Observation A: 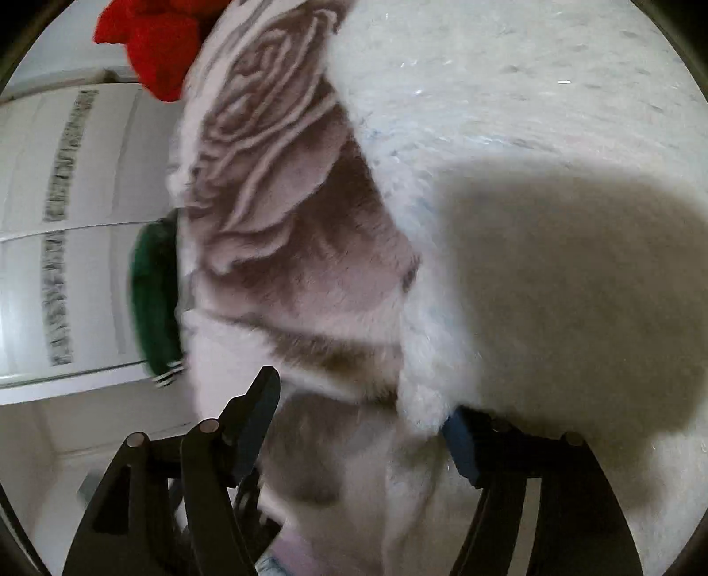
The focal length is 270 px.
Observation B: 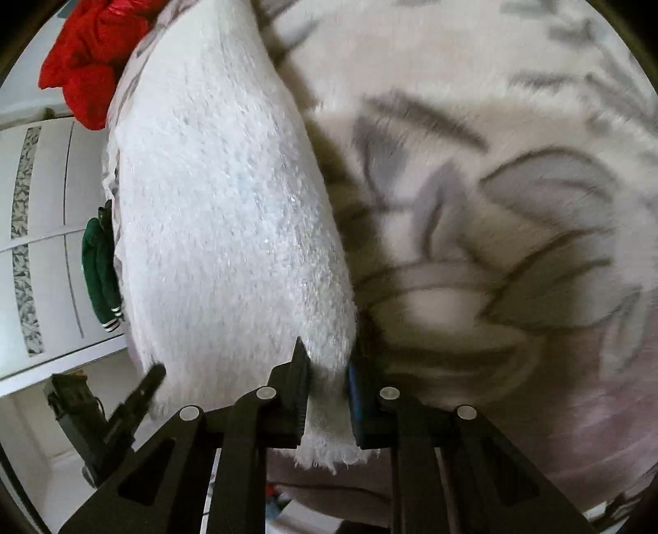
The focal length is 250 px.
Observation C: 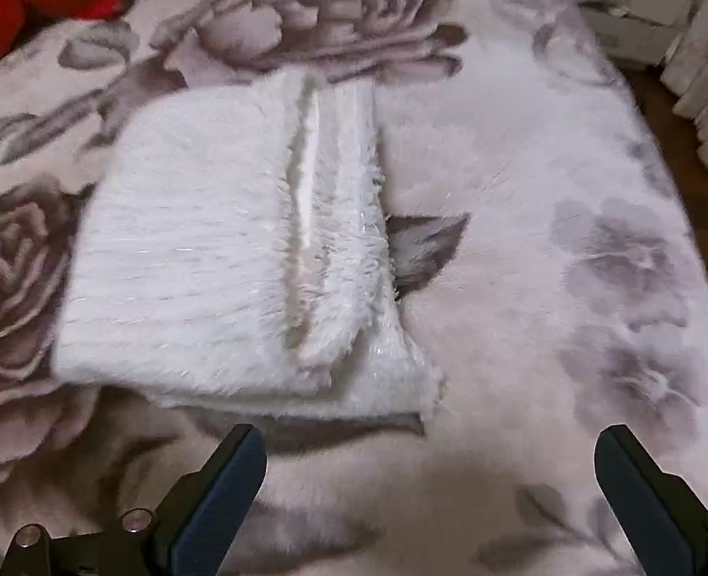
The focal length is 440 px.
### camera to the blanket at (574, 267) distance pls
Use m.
0.253 metres

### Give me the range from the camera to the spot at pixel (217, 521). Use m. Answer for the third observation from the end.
0.039 metres

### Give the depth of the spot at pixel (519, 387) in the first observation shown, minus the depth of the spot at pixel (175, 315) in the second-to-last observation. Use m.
-0.080 metres

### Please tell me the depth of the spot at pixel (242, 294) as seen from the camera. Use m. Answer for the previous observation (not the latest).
0.117 metres

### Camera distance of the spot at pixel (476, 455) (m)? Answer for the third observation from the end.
0.063 metres

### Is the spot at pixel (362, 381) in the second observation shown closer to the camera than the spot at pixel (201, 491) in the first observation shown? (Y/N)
N

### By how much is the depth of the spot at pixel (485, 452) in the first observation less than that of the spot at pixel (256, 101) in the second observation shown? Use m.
0.020 metres

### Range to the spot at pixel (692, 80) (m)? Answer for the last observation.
0.822 metres

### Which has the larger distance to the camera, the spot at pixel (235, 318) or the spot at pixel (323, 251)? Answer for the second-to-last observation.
The spot at pixel (235, 318)

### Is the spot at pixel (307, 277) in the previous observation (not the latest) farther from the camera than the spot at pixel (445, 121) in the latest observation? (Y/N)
N

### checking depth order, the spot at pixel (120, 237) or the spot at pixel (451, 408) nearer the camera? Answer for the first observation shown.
The spot at pixel (451, 408)

